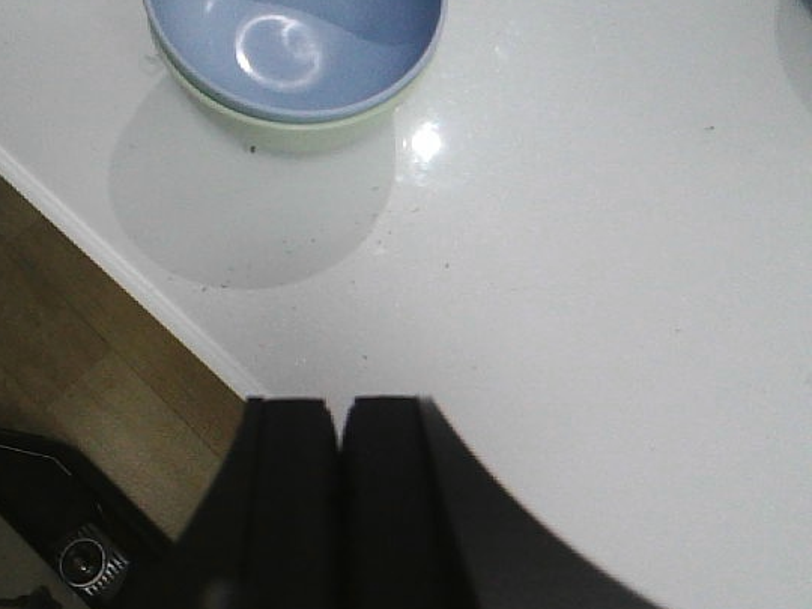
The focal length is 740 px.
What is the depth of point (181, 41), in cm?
35.0
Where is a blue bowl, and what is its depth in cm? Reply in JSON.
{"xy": [298, 15], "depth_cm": 39.1}
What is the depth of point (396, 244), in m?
0.361
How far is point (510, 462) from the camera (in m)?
0.324
